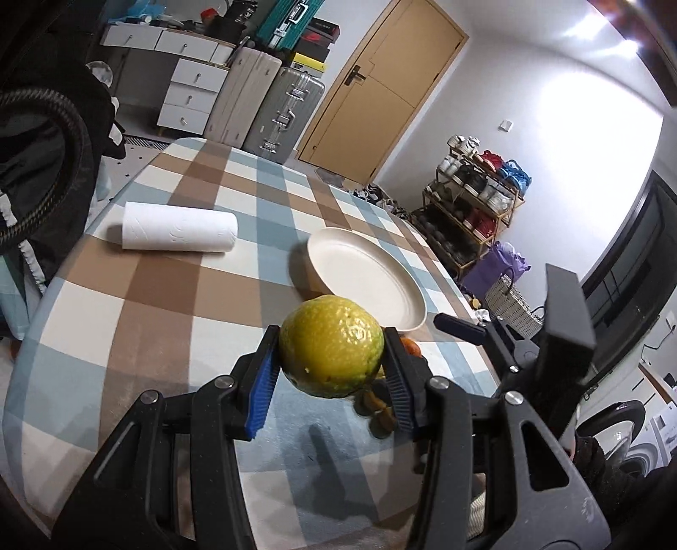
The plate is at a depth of 39.0 cm.
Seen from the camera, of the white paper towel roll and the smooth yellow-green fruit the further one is the white paper towel roll.
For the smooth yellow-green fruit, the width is 4.4 cm.
